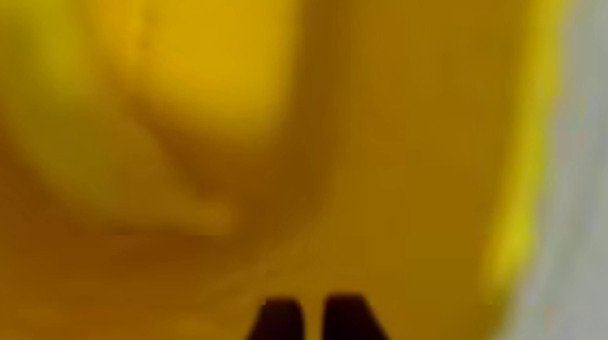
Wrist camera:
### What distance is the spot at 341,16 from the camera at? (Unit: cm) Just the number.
25.3

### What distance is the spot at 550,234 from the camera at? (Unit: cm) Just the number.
28.4

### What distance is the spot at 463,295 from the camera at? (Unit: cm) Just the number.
16.4

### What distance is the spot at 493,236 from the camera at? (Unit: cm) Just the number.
16.2

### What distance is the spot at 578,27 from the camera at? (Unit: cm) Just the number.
27.9

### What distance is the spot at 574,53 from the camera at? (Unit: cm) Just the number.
28.0

